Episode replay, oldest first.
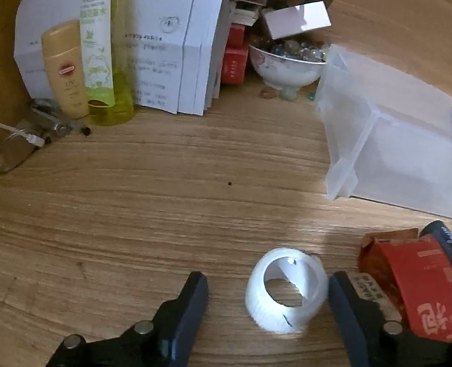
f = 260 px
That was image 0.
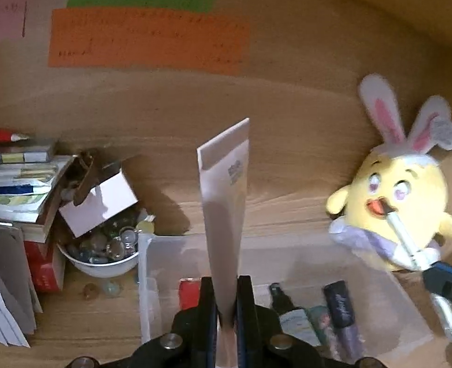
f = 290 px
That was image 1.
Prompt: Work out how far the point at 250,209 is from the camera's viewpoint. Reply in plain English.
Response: The point at 250,209 appears at a camera distance of 40.8cm.

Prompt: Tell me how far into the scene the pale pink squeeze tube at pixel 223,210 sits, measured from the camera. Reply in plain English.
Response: The distance between the camera and the pale pink squeeze tube at pixel 223,210 comes out to 7.6cm.

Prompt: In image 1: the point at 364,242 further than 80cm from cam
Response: Nope

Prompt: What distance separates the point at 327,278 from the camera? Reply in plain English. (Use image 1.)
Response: The depth of the point at 327,278 is 34.4cm.

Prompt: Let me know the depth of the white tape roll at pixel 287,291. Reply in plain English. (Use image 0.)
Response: The estimated depth of the white tape roll at pixel 287,291 from the camera is 12.9cm.

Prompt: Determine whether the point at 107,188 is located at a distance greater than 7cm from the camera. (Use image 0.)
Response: Yep

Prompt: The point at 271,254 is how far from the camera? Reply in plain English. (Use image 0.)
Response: The depth of the point at 271,254 is 11.9cm.

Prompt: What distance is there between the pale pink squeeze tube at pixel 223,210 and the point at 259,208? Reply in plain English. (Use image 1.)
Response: The point at 259,208 lies at a distance from the pale pink squeeze tube at pixel 223,210 of about 34.0cm.

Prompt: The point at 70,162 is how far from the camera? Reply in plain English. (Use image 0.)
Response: The depth of the point at 70,162 is 19.2cm.

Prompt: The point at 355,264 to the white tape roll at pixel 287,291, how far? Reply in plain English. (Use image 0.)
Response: In the real scene, the point at 355,264 and the white tape roll at pixel 287,291 are separated by 5.1cm, point to point.

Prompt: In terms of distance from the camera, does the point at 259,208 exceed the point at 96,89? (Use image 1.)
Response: Yep

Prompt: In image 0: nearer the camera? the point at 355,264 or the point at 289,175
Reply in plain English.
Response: Of the point at 355,264 and the point at 289,175, the one in front from the camera's view is the point at 355,264.

